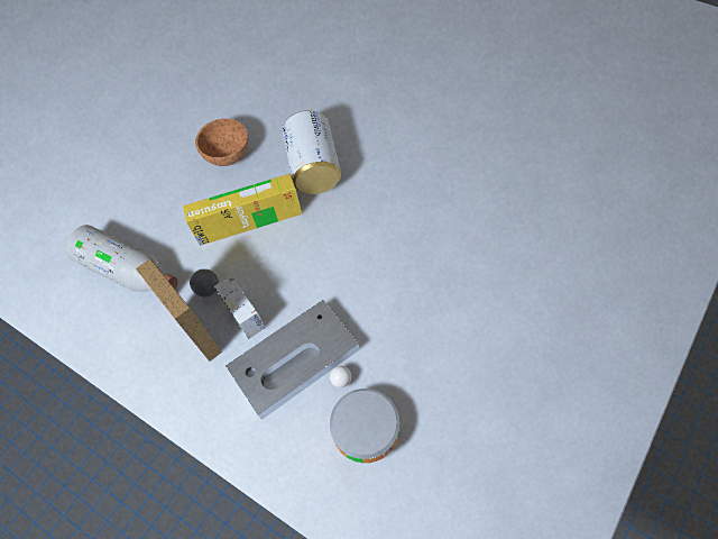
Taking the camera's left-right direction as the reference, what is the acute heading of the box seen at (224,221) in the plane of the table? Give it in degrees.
Approximately 18°.
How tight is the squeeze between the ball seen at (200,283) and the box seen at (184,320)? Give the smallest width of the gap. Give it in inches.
Approximately 0.8 inches.
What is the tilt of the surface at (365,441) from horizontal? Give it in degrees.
Approximately 0°.
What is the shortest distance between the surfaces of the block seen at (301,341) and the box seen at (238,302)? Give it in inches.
Approximately 0.9 inches.
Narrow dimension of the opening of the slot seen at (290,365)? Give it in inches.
Approximately 1.1 inches.
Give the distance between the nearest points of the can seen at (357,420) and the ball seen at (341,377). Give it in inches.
Approximately 0.6 inches.
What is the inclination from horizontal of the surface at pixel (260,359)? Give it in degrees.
Approximately 0°.
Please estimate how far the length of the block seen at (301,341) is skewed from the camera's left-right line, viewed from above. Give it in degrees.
Approximately 36°.
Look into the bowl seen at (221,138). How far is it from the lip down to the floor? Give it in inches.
Approximately 1.3 inches.
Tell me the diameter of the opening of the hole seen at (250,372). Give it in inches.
Approximately 0.5 inches.
